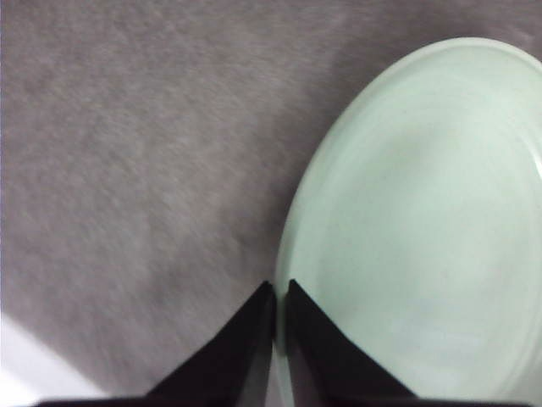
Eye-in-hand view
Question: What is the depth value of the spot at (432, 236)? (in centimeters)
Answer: That's 16.7 cm.

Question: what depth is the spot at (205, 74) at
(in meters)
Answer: Estimated at 0.188 m.

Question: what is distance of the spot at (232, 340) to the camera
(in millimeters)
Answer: 85 mm or so.

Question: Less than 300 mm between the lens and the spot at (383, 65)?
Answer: Yep

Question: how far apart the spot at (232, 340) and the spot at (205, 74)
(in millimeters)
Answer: Best guess: 142 mm.

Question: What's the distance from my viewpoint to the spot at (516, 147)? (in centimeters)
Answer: Close to 17.5 cm.

